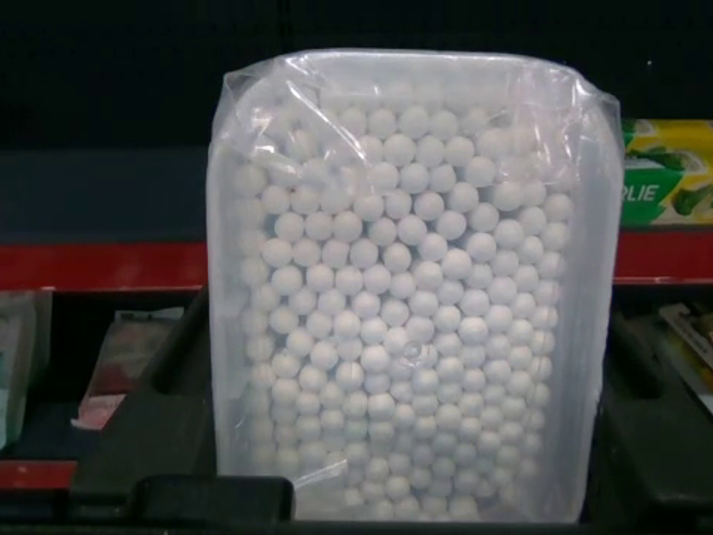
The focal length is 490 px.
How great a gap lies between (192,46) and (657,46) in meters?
0.549

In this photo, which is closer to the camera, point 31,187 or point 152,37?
point 31,187

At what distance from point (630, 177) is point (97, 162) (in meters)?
0.455

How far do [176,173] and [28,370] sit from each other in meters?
0.512

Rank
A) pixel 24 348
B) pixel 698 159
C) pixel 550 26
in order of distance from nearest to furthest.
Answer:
1. pixel 698 159
2. pixel 550 26
3. pixel 24 348

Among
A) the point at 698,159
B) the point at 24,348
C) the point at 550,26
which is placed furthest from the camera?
the point at 24,348

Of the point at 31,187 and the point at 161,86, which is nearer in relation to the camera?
the point at 31,187

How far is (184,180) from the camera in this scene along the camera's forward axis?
43.3cm

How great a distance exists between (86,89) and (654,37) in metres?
0.687

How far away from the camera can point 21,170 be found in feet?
1.495

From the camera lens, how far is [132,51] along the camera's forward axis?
1.908 ft

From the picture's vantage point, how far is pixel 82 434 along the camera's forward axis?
70.9cm

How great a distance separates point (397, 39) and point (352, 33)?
5.3cm

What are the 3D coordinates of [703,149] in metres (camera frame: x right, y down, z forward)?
(0.261, -0.089, 0.373)

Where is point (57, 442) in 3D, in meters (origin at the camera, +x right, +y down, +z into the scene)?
(-0.439, 0.256, 0.705)

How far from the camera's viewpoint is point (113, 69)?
59.3cm

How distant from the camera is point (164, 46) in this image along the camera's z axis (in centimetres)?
57.8

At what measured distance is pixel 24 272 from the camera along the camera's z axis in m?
0.373

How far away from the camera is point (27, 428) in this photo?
0.723m

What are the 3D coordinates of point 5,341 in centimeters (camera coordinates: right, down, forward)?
(-53.0, 11.1, 72.4)

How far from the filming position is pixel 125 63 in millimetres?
589

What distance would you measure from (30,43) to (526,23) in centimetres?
58.4

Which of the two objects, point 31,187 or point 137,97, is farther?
point 137,97
